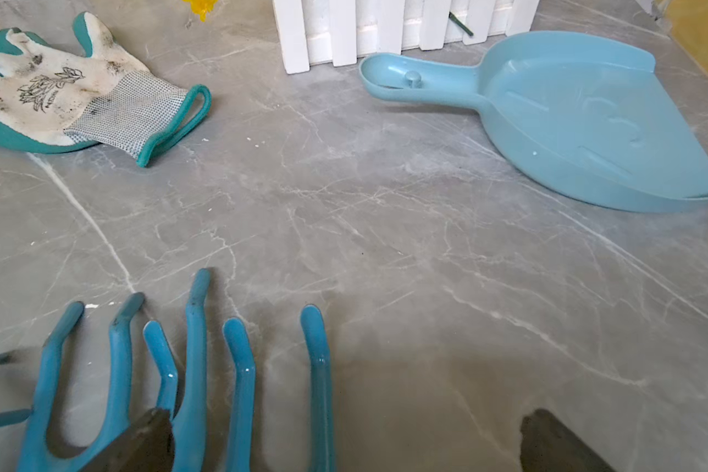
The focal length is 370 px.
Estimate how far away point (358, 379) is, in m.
0.158
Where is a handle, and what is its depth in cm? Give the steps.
Pixel: (400, 79)
Edge pixels: (359, 73), (477, 87)
Apparent size = sqrt((477 - 359)**2 + (87 - 73)**2) = 119 px
Real size ~ 7.3 cm
Depth = focal length * real size / apparent size = 370 * 7.3 / 119 = 22.7 cm
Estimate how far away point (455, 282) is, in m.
0.183
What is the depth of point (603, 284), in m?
0.180
